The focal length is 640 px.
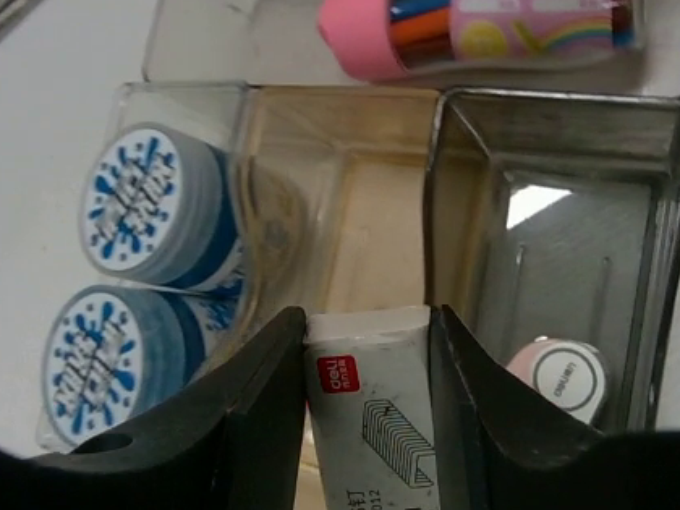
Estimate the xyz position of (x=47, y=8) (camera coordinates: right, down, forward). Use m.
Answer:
(-0.197, -0.167, 0.444)

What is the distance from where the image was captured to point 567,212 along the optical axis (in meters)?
0.246

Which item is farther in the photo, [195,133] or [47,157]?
[47,157]

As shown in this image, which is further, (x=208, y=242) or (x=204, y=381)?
(x=208, y=242)

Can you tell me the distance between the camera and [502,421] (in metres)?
0.081

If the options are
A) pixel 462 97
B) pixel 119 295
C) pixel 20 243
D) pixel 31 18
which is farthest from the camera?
pixel 31 18

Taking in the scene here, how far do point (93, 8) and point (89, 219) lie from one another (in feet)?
0.692

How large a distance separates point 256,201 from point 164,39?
0.573ft

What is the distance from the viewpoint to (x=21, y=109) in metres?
0.436

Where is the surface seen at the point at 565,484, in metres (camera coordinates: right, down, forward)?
(0.013, 0.014, 0.037)

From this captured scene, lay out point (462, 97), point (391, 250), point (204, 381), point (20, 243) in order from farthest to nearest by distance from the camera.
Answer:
point (20, 243) > point (391, 250) > point (462, 97) > point (204, 381)

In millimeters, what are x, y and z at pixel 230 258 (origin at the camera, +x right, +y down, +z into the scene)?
(-44, 1, 267)

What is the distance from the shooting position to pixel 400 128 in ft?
0.851

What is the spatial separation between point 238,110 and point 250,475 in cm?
18.9

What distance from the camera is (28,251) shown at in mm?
405

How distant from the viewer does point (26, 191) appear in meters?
0.416

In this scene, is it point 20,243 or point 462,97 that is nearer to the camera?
point 462,97

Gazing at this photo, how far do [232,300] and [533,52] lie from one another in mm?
166

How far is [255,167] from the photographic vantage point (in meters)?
0.252

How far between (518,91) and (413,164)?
0.294ft

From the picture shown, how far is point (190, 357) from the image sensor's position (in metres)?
0.251

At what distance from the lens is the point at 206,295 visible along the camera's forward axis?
0.285 meters

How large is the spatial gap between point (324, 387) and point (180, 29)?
0.986ft
